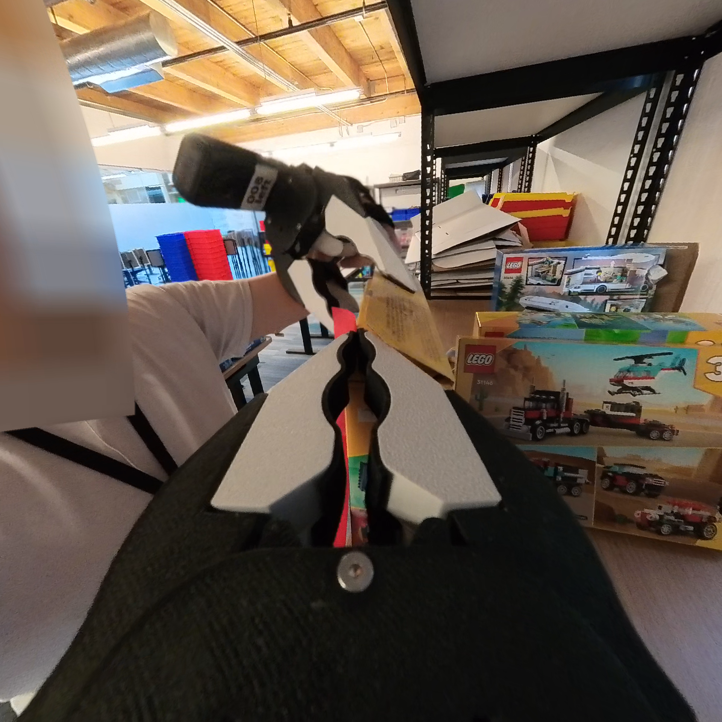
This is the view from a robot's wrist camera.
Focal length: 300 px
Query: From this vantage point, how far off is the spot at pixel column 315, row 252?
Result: Maybe 0.287 metres.
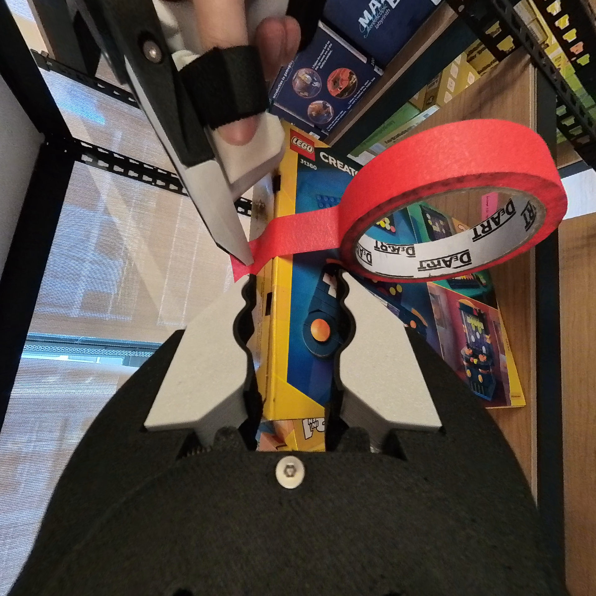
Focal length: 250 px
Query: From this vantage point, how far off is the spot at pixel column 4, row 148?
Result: Maybe 0.429 metres.
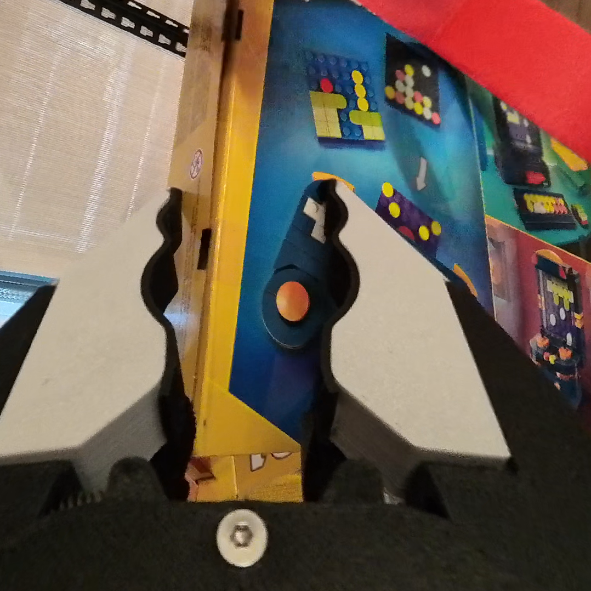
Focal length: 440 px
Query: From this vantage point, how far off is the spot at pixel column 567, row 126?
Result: Maybe 0.138 metres.
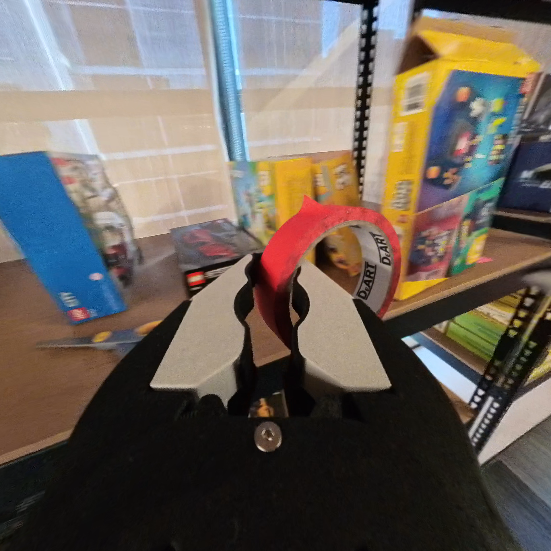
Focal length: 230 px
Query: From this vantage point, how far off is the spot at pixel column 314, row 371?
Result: Maybe 0.068 metres.
